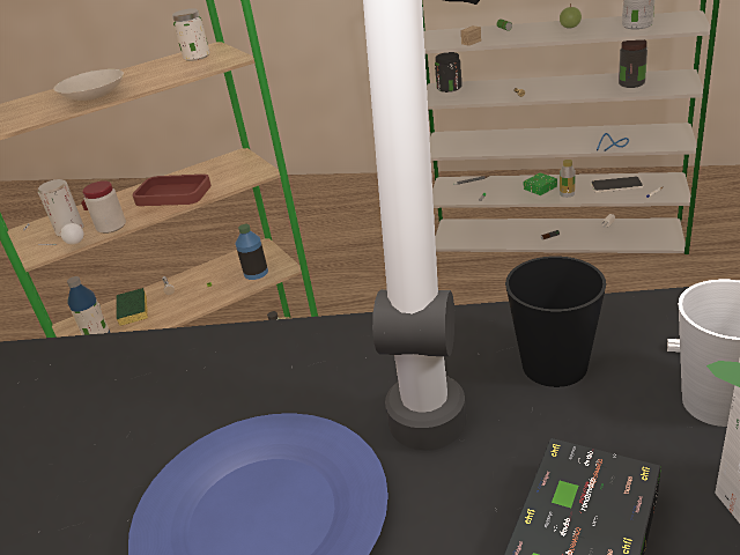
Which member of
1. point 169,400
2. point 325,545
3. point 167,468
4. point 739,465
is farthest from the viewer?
point 169,400

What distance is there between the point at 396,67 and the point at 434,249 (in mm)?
145

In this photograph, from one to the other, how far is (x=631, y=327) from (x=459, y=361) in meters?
0.18

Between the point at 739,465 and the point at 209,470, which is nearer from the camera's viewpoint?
the point at 739,465

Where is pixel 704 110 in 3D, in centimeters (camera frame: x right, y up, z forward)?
(95.6, 47.7, 208.3)

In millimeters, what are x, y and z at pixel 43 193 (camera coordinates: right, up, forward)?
(-739, 190, 1651)

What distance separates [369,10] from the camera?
0.51 metres

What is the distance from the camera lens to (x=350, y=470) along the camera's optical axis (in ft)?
2.06

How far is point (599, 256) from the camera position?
240.9 cm

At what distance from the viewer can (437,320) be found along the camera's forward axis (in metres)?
0.58

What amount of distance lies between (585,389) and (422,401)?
0.545 ft

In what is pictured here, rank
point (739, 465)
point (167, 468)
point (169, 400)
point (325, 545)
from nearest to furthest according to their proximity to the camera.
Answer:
1. point (739, 465)
2. point (325, 545)
3. point (167, 468)
4. point (169, 400)

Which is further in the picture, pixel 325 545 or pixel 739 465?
pixel 325 545

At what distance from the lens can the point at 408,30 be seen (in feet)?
1.68

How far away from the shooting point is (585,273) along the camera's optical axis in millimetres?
688

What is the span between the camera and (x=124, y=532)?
0.62 m

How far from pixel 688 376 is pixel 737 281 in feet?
0.30

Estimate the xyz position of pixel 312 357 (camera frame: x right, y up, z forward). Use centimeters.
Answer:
(-6.1, -8.6, 78.2)

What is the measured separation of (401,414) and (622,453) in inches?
7.47

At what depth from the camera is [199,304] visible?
193.7cm

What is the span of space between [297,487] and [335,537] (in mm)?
68

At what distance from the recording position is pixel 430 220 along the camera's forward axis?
57.0cm
